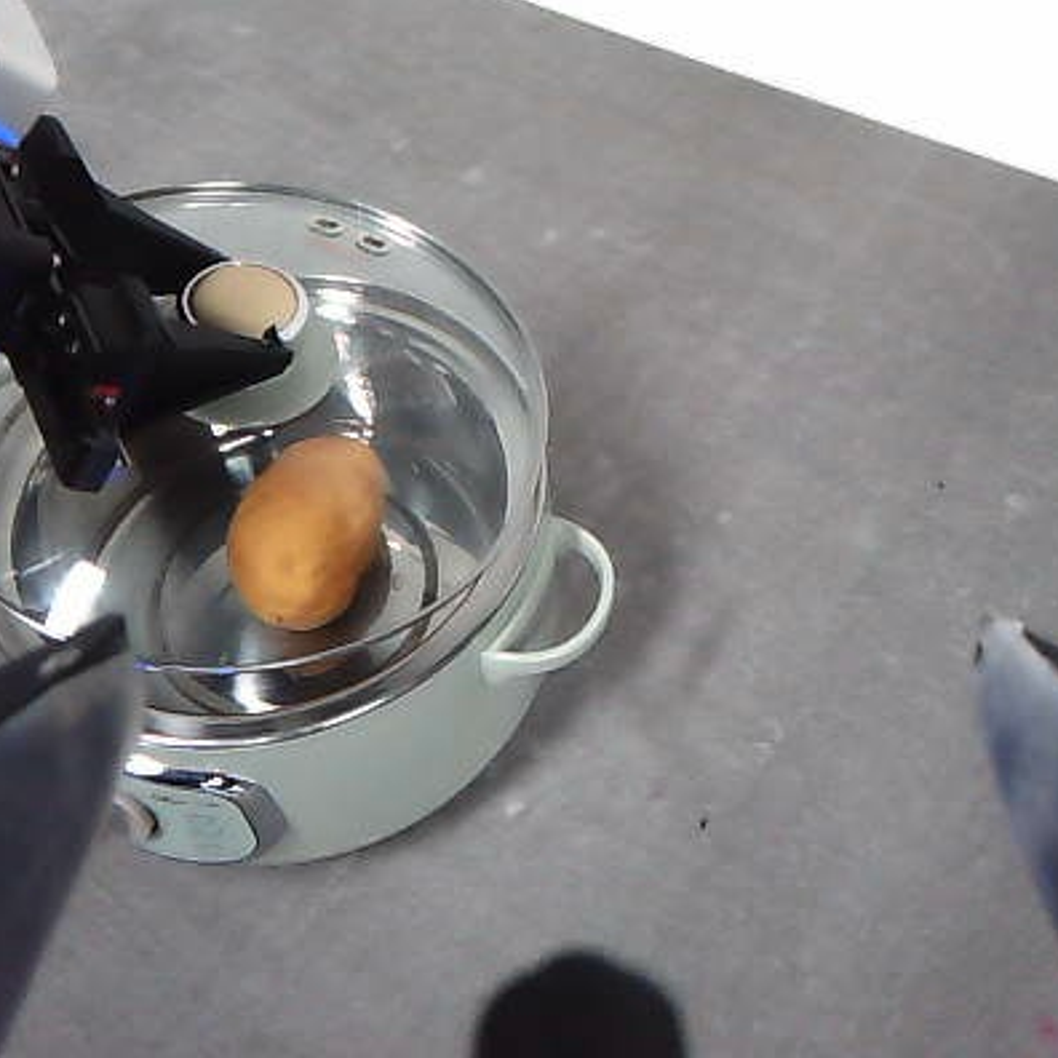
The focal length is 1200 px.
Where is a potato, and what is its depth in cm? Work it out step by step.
Location: (308, 535)
Edges: (307, 439), (307, 629)
Size in the image = 629 - 439 = 190 px
Real size ≈ 8.7 cm
Depth = focal length · real size / size in the image = 1200 · 8.7 / 190 = 54.9 cm
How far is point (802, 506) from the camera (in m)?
0.66
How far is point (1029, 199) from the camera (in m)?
0.82
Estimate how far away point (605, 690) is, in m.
0.59
